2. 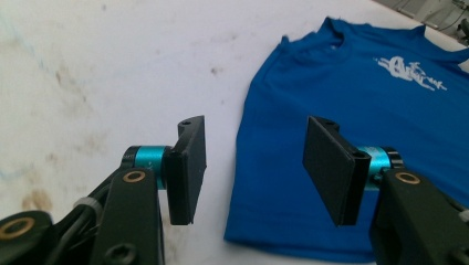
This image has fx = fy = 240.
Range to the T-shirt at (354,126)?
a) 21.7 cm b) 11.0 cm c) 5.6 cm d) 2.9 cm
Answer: a)
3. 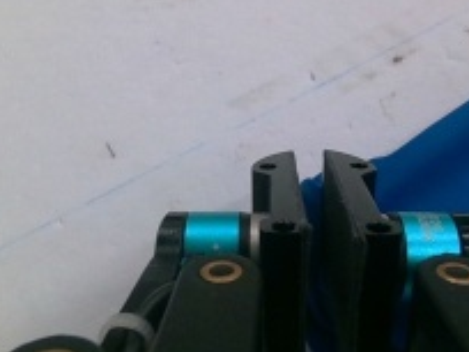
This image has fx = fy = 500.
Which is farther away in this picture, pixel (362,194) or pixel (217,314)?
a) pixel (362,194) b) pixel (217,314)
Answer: a)
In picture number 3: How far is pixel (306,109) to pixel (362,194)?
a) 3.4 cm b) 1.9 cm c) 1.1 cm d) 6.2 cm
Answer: d)
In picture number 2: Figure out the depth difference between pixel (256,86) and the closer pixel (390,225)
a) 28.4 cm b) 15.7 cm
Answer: b)
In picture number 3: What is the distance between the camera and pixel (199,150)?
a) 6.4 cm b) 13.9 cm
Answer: b)
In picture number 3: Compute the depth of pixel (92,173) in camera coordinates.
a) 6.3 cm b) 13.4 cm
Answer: b)
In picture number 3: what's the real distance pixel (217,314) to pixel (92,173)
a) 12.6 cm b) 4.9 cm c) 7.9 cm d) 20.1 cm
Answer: c)
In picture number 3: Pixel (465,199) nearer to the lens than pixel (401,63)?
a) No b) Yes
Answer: b)
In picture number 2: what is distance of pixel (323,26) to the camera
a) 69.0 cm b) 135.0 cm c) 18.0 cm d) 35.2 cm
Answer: d)
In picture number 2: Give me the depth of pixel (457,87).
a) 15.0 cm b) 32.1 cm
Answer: b)
